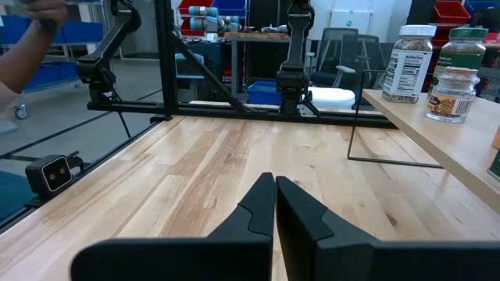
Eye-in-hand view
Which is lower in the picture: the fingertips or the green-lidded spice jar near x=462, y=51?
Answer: the fingertips
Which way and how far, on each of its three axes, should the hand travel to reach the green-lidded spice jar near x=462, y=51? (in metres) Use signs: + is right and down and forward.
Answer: (0.307, -0.051, 0.306)
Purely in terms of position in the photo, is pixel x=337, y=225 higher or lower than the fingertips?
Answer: lower
